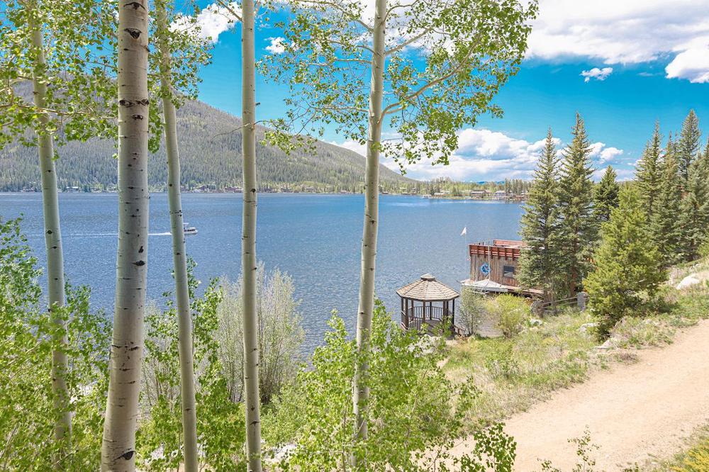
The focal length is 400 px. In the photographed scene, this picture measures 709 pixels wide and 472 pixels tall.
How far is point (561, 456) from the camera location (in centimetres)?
783

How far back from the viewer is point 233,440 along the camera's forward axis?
5.22 m

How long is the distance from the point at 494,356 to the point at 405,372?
33.9 feet

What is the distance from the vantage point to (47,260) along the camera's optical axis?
226 inches

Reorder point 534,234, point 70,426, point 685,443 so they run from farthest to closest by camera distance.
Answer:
point 534,234 → point 685,443 → point 70,426

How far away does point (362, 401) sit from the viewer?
4.22 meters

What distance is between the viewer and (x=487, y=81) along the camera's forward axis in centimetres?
541

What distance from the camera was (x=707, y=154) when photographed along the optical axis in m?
41.8

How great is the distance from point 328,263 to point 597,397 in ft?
110

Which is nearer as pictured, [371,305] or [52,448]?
[52,448]

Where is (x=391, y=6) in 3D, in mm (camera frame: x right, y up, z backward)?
(513, 3225, -5691)

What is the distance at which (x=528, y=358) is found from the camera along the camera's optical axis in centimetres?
1424

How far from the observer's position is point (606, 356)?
1232cm

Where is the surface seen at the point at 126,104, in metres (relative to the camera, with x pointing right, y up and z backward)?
(-1.51, 0.87, -2.69)

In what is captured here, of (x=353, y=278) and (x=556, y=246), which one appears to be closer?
(x=556, y=246)

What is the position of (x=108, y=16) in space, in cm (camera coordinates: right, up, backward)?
(-254, 227, -419)

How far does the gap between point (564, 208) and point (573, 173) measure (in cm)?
225

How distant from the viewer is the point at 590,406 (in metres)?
9.79

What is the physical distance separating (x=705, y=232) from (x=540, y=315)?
1581cm

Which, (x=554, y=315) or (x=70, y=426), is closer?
(x=70, y=426)

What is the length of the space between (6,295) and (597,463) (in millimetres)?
10778

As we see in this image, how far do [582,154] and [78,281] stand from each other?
36.0 m

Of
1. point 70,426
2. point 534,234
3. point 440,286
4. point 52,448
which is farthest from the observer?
point 534,234
